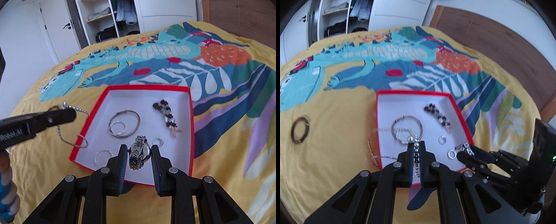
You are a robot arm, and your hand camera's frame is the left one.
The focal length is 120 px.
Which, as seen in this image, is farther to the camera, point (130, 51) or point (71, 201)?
point (130, 51)

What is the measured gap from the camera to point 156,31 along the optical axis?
89.3 centimetres

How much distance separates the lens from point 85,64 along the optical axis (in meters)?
0.607

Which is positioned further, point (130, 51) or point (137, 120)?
point (130, 51)

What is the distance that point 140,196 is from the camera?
148mm

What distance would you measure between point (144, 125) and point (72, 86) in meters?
0.392

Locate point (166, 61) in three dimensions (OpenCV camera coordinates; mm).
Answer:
(107, -195, 411)

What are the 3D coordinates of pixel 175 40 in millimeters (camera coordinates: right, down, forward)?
(245, -479, 652)

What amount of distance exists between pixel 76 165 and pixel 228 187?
0.276m

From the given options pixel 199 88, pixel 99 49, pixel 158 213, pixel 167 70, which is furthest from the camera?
pixel 99 49

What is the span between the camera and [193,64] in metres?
0.372

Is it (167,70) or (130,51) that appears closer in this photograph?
(167,70)

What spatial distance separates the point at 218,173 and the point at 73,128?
32.9cm

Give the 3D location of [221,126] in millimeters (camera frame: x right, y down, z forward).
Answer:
(158, 24, 182)

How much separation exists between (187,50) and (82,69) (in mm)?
553

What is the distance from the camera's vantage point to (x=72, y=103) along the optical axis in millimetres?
351

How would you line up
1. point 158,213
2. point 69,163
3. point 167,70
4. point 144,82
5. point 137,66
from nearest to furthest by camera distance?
point 158,213, point 69,163, point 144,82, point 167,70, point 137,66

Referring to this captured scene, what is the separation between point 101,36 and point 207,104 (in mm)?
1647

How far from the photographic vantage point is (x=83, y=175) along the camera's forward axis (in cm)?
18.4

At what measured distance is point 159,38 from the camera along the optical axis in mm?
713

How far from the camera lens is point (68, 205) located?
4.0cm

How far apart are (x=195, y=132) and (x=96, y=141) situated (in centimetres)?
20.2

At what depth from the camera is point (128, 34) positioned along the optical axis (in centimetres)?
157.4
